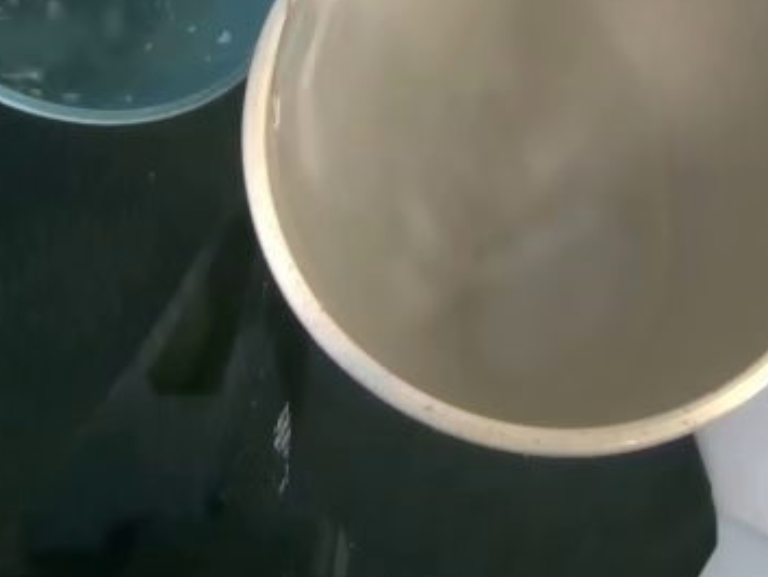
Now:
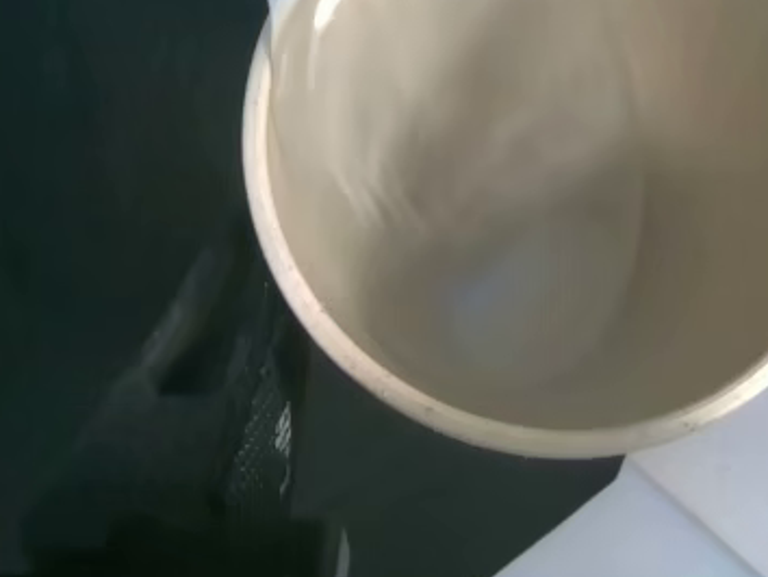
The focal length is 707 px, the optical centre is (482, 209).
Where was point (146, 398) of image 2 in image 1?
on the gripper
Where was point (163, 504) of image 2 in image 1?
on the gripper
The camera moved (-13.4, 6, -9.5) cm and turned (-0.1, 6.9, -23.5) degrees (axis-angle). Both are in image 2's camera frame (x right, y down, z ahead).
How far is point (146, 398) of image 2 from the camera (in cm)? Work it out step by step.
Match in image 1: it moves with the camera, so can't triangulate
Depth by eye ≈ 7.2 cm
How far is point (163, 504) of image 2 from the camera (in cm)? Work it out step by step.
Match in image 1: it moves with the camera, so can't triangulate
Depth by eye ≈ 6.4 cm
